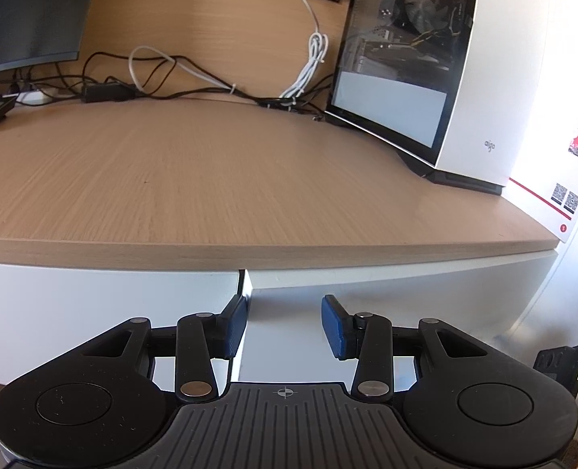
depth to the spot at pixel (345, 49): 21.6 in.
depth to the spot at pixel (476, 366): 2.5 in.
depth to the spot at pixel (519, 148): 14.5 in.
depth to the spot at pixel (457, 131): 13.0 in.
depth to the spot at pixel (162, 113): 16.1 in.
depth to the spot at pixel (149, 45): 21.4 in.
